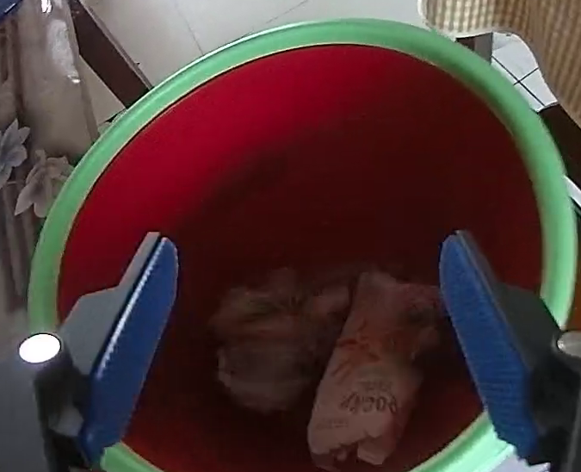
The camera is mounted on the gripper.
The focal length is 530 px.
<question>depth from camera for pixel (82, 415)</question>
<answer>77mm.</answer>
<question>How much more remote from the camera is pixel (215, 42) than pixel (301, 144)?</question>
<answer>1087mm.</answer>
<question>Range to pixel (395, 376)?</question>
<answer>338mm.</answer>
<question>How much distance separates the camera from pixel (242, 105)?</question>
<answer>299mm.</answer>
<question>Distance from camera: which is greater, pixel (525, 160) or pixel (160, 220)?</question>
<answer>Pixel (160, 220).</answer>
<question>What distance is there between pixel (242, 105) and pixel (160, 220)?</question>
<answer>85mm.</answer>
